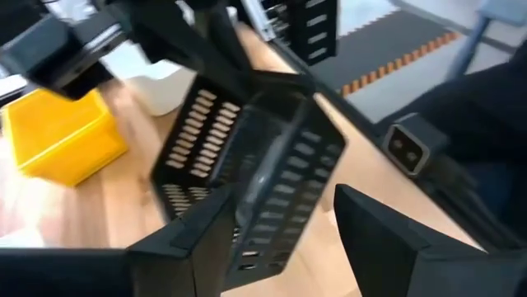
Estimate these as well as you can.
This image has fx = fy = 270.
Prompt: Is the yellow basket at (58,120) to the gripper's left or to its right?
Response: left

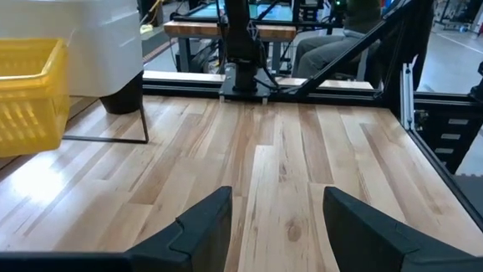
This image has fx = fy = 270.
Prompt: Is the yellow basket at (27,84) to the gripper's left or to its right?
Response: left

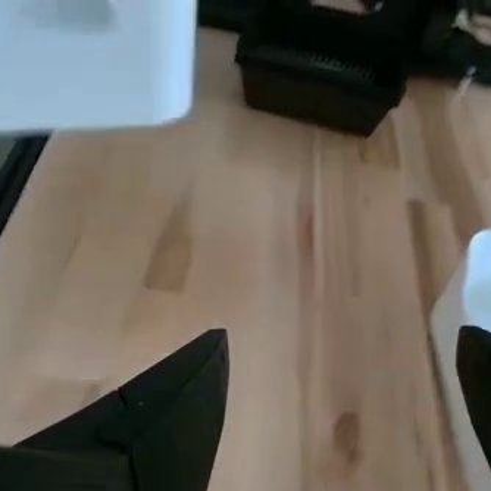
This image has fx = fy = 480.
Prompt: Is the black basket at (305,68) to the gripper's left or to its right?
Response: left

